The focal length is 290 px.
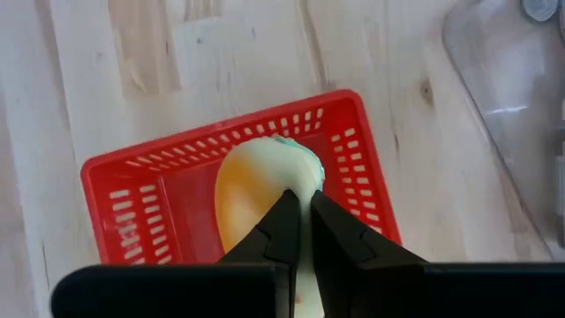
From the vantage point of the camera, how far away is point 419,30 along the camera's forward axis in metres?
0.203

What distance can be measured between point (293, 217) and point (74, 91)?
215mm

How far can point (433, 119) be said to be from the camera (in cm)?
20.2

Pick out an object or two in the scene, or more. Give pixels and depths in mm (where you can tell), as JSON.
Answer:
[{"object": "small red plastic mesh basket", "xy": [132, 194]}, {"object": "pale yellow-orange doughnut", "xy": [247, 191], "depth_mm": 120}]

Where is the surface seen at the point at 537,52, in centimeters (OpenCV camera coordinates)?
(18.0, -7.4, 19.9)

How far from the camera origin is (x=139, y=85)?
0.690 feet

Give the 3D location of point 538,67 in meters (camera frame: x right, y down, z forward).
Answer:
(0.180, -0.064, 0.199)

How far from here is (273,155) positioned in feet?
0.382

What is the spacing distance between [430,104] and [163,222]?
20.4cm

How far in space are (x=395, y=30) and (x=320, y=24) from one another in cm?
5.3

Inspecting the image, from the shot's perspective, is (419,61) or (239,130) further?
(419,61)

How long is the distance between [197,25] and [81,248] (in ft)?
0.615

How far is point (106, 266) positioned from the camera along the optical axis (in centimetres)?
3.5

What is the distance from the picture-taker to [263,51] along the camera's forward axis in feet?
0.680

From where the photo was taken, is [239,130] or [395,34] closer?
[239,130]

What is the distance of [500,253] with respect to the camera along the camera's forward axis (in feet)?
0.659

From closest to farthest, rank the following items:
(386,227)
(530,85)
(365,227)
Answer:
(365,227) < (386,227) < (530,85)

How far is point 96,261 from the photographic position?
8.40 inches
